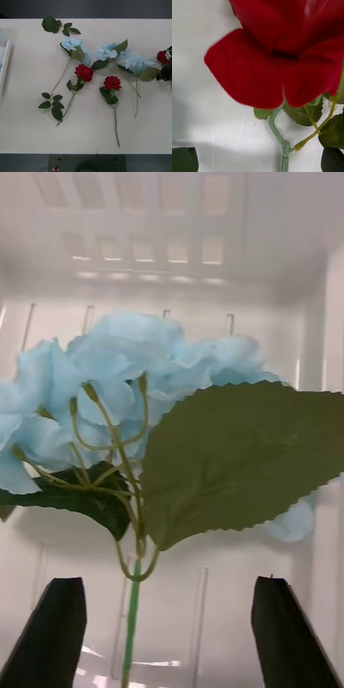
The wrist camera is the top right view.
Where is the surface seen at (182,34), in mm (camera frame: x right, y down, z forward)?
(-47, -32, 85)

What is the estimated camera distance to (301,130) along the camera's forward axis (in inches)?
4.49

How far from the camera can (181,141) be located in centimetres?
10.6

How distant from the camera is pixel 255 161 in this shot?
119 millimetres

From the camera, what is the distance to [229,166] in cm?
11.7

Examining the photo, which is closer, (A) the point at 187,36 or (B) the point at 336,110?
(A) the point at 187,36

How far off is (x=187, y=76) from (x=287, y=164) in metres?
0.107

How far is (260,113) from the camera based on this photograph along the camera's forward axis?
0.327 ft

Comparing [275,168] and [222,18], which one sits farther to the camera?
[275,168]

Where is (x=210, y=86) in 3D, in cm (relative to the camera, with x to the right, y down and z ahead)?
(-3.3, 0.0, 9.6)

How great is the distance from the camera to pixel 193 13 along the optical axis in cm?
8.2

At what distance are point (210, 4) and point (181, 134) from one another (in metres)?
0.093

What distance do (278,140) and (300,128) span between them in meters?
0.020

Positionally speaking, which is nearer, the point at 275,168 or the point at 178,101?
the point at 178,101

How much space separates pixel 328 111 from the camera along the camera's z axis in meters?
0.112

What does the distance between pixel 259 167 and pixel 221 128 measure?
4.9 centimetres

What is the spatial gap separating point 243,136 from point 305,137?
1.98 inches

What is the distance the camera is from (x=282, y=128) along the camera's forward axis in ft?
0.366

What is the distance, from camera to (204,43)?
3.46 inches

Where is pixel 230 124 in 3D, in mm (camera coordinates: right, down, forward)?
(-21, 29, 106)
